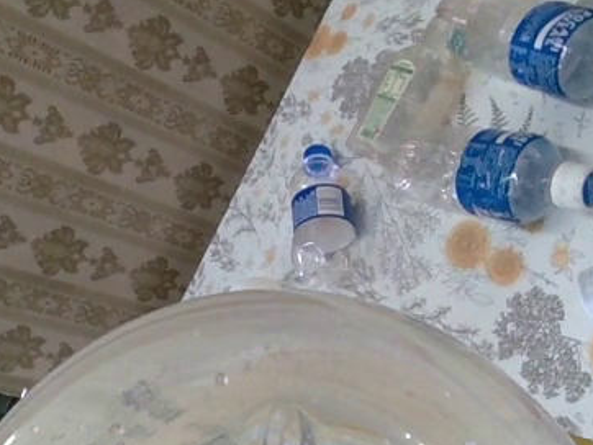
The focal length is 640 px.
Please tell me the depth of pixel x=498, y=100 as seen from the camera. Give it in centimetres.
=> Somewhere near 54.1 cm.
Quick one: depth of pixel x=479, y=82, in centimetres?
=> I'd say 56.4 cm.
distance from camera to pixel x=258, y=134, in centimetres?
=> The camera is 87.3 cm from pixel x=258, y=134.
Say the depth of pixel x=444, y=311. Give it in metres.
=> Its depth is about 0.518 m.
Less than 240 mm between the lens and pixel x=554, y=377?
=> Nope.
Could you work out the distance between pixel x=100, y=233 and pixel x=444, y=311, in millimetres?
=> They're about 470 mm apart.
